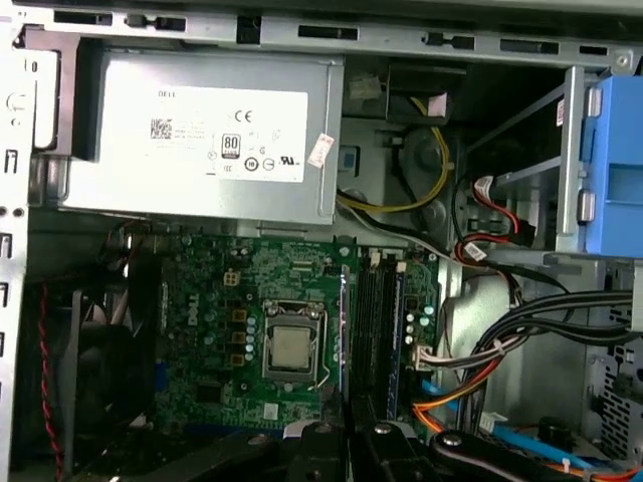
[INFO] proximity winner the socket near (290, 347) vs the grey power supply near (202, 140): the grey power supply
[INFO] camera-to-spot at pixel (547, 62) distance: 179 millimetres
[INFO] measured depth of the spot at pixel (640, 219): 174 millimetres
